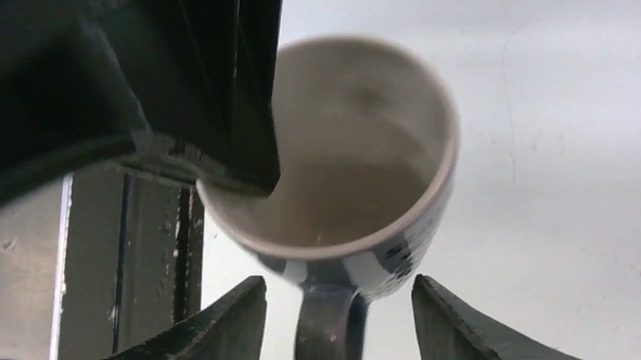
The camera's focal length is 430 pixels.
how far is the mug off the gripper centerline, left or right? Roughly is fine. Right by 1 cm
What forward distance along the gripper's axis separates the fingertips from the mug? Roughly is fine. Roughly 4 cm
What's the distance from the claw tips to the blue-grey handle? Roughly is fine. Roughly 4 cm
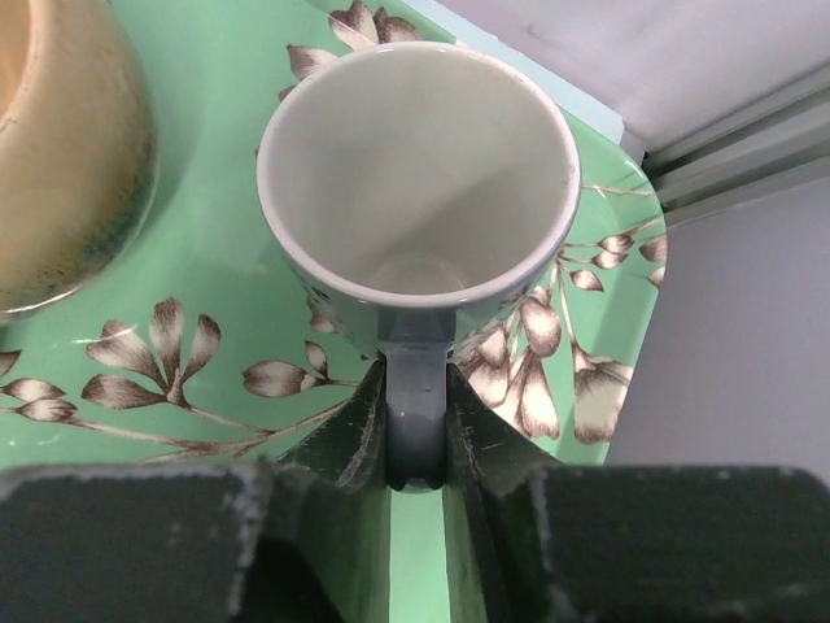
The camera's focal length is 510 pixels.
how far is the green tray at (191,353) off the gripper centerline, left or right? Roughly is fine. Left by 8 cm
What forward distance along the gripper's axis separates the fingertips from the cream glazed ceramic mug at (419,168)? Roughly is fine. Roughly 4 cm
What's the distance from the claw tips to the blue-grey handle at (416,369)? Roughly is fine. Roughly 4 cm
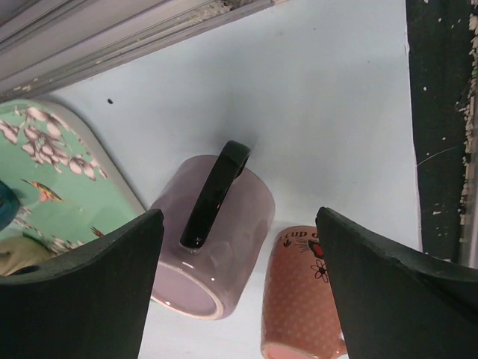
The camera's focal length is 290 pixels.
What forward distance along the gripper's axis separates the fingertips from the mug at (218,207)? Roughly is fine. Roughly 1 cm
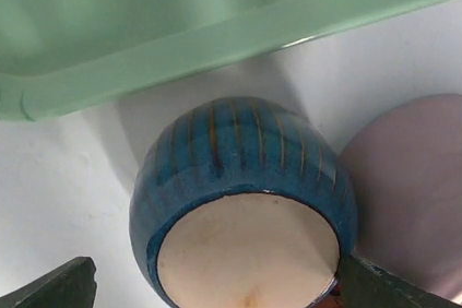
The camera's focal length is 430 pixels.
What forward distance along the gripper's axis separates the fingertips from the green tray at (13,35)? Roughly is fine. Roughly 7 cm
